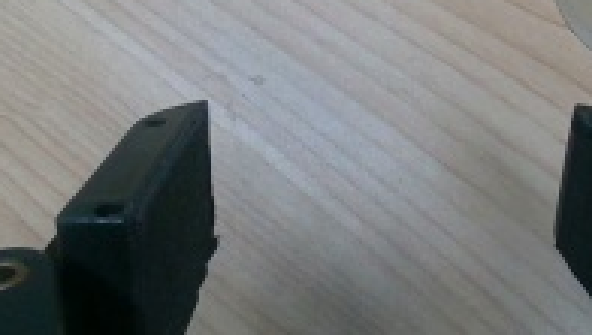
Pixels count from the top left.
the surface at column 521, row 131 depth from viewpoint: 144 mm.
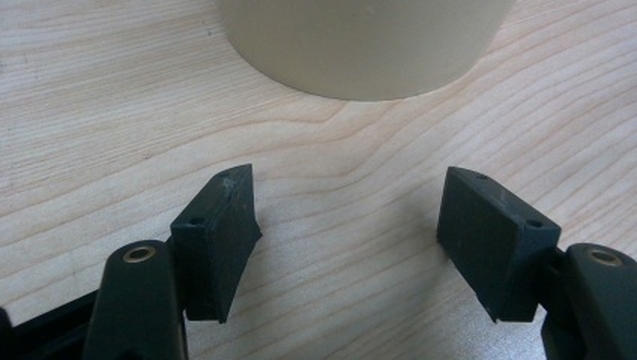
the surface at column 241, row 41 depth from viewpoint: 138 mm.
